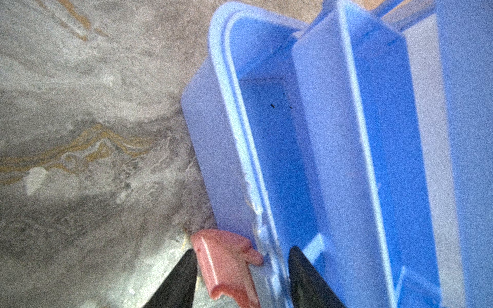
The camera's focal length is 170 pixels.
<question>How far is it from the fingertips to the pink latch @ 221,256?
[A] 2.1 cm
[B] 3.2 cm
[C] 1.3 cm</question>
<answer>[B] 3.2 cm</answer>
